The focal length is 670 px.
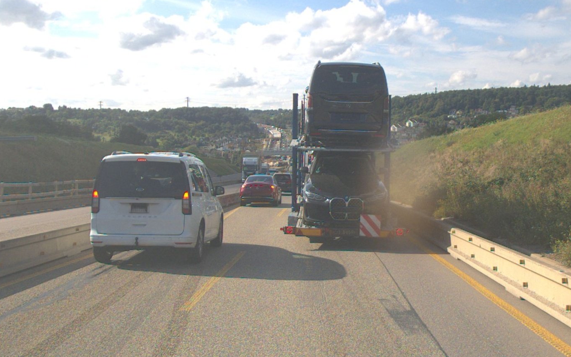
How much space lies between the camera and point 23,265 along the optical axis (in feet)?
34.6

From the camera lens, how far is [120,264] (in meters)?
11.3

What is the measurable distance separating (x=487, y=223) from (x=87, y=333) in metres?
12.6

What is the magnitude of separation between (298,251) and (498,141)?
36968mm

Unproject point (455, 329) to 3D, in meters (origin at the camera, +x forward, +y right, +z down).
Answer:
(6.54, 1.67, 1.42)

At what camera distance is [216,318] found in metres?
7.25

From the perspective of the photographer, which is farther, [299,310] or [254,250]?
[254,250]

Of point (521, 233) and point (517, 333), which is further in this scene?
point (521, 233)

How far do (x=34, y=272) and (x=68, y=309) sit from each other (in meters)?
3.17

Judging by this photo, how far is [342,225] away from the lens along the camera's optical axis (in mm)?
15337

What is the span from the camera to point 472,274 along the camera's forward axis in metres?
10.3

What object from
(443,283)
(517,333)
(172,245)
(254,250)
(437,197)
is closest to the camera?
(517,333)

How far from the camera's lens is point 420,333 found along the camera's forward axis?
21.5 ft

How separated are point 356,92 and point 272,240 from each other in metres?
3.87

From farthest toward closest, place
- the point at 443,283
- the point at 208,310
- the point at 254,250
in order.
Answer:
the point at 254,250 → the point at 443,283 → the point at 208,310

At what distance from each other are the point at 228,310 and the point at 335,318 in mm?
1240

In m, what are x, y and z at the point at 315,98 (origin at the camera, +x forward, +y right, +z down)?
(14.25, 0.65, -1.62)

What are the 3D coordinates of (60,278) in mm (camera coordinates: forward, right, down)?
(10158, -3307, 1404)

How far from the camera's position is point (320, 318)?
287 inches

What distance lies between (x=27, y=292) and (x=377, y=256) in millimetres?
6565

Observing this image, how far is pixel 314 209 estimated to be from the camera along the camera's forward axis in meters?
14.1

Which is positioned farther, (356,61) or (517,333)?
(356,61)

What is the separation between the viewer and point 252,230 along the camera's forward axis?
60.8ft
